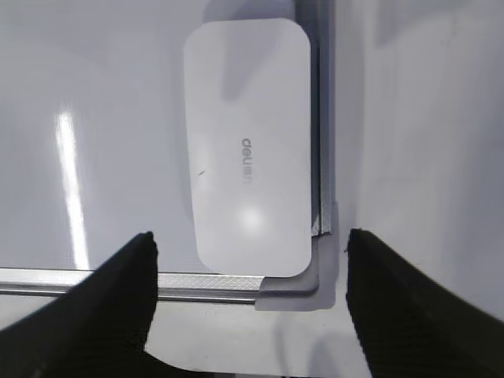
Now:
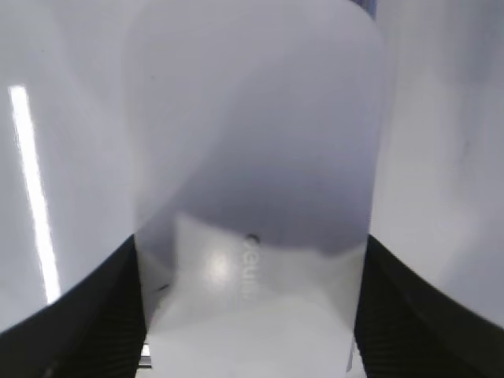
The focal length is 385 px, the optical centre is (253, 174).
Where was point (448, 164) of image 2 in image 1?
[434, 47]
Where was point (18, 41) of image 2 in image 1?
out of view
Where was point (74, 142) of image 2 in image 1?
[23, 38]
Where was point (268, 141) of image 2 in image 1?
out of view
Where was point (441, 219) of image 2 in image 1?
[431, 118]
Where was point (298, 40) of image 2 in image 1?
out of view
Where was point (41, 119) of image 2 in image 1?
out of view
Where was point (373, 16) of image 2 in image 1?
out of view
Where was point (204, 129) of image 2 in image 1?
out of view
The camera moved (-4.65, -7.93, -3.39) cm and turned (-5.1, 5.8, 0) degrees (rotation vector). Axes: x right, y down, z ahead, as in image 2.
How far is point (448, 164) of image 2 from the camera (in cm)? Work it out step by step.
Same point in image 1: (434, 47)
Lens distortion: small
Corrected for the turn = (434, 47) rotated by (5.1, -5.8, 0) degrees = (394, 14)
Shift in y = 14 - 164 = -150 px
Pixels from centre = 14 - 174 = -160 px
Depth = (focal length * move down - pixels from centre * move ahead) / shift = (385 * (-7.93) - (-160) * (-3.39)) / (-150) = (-3053.05 - 542.4) / (-150) = -3595.45 / (-150) = 24.0 cm
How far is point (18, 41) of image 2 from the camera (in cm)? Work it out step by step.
Same point in image 1: out of view, so can't triangulate
Depth ~ 22.1 cm
